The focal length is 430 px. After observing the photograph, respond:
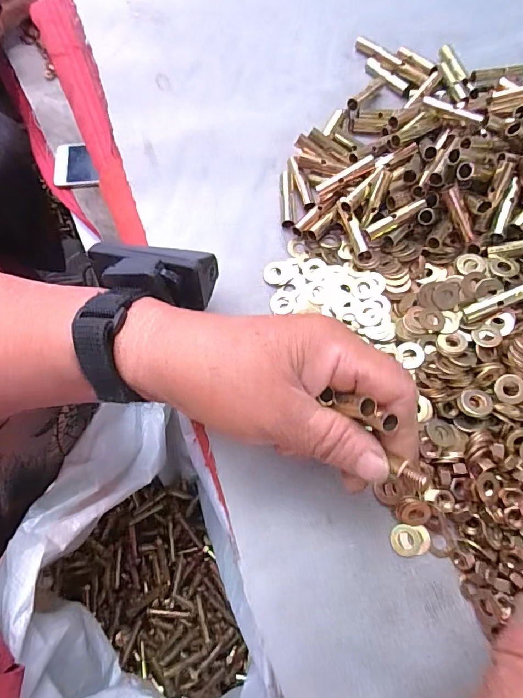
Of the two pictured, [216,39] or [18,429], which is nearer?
[18,429]

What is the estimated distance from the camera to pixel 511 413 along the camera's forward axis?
0.246 m

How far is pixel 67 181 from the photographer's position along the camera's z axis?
57.8 centimetres

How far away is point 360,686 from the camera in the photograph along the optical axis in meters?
0.217

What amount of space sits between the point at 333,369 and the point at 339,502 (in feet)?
0.335

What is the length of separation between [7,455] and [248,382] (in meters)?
0.232

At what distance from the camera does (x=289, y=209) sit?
0.312 metres

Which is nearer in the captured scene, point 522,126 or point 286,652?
point 286,652

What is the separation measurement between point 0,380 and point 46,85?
607 mm

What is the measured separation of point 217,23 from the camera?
0.363 m

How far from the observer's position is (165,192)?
31.6cm

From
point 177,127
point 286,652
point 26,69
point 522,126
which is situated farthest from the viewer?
point 26,69

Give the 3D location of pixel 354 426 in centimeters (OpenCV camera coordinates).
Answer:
(4.2, 3.5, 19.4)

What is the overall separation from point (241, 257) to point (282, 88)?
0.163m

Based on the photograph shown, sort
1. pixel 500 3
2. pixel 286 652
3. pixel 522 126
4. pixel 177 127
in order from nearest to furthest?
pixel 286 652 → pixel 522 126 → pixel 177 127 → pixel 500 3

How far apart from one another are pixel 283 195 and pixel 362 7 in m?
0.225

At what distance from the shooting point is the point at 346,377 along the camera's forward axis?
0.187 meters

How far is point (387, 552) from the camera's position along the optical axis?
9.37 inches

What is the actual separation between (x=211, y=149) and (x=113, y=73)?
9.9 centimetres

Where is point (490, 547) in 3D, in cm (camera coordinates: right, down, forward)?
(12.3, 10.6, 23.0)

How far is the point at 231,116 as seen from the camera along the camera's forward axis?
33.8 centimetres

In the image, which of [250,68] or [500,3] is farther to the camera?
[500,3]

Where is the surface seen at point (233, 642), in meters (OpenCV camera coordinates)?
(-0.032, 0.342, 0.503)
